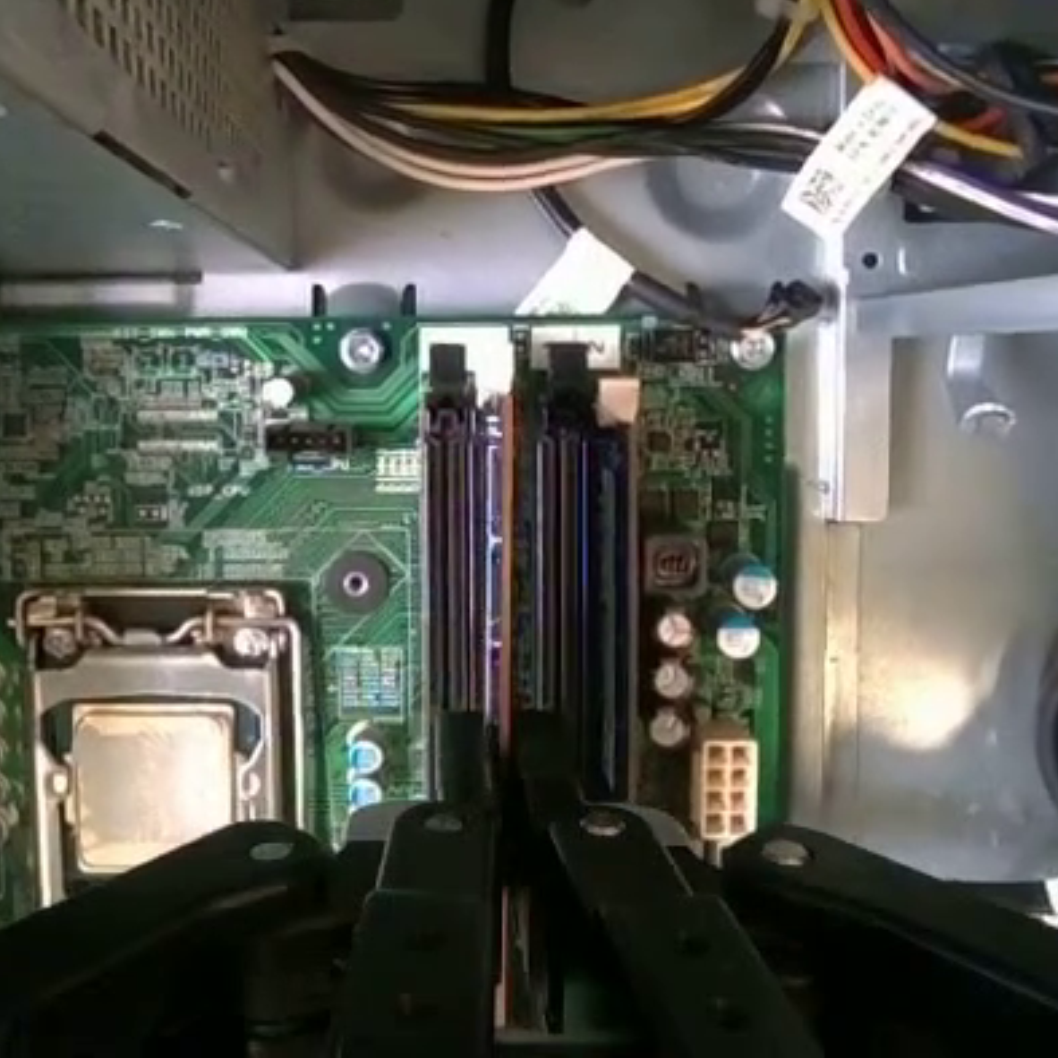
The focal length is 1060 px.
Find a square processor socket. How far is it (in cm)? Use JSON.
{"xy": [151, 763], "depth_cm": 19.7}
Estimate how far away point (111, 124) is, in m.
0.084
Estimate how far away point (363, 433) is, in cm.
19.8
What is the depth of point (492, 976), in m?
0.083
